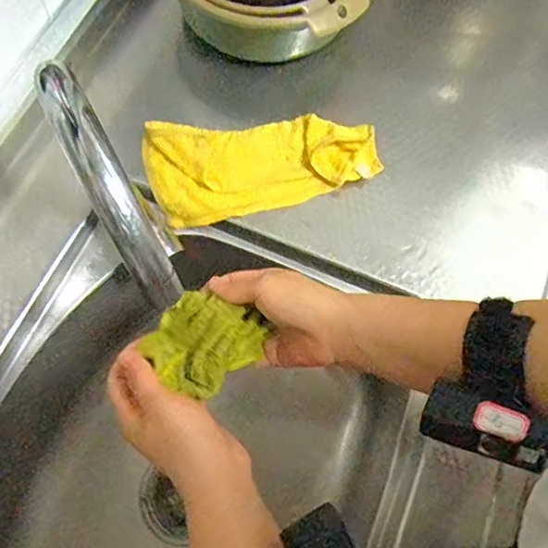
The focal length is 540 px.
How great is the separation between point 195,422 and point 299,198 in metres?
0.288

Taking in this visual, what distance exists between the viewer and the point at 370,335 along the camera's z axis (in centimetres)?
38.2

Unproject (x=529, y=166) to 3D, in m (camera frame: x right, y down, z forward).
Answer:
(0.279, -0.118, 0.591)

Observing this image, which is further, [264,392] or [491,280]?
[264,392]

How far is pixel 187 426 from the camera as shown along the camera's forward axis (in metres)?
0.360

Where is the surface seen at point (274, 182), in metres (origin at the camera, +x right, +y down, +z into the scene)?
(0.000, -0.098, 0.578)

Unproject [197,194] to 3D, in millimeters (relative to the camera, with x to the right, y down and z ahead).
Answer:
(-80, -83, 568)

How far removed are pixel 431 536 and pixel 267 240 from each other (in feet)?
1.049

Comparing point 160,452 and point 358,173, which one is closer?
point 160,452

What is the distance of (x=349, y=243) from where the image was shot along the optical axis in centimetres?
55.9

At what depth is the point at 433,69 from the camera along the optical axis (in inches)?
31.70

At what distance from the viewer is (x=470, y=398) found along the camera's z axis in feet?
1.060

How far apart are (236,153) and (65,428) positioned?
15.32 inches

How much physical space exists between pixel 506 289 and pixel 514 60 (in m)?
0.409

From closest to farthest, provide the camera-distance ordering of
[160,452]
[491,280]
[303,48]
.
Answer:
[160,452] → [491,280] → [303,48]

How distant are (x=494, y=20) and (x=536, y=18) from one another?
0.052 meters

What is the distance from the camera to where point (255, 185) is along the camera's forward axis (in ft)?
1.887

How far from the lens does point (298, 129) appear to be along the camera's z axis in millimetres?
592

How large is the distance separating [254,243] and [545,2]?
0.520 meters

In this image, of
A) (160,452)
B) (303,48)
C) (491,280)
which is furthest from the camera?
(303,48)

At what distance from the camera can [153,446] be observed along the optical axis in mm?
359

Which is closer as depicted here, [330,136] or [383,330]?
[383,330]

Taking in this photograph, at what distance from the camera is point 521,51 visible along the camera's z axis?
0.761m
